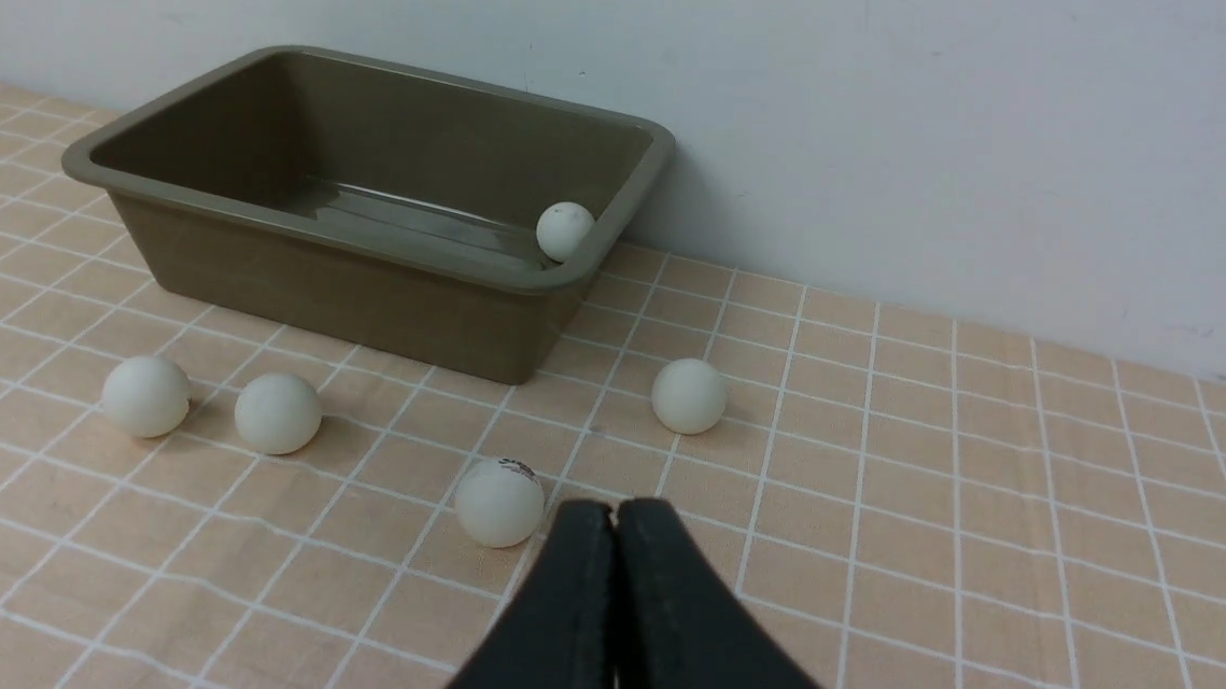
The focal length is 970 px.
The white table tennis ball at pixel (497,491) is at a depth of 42.7 cm.
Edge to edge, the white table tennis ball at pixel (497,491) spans 3.8 cm.
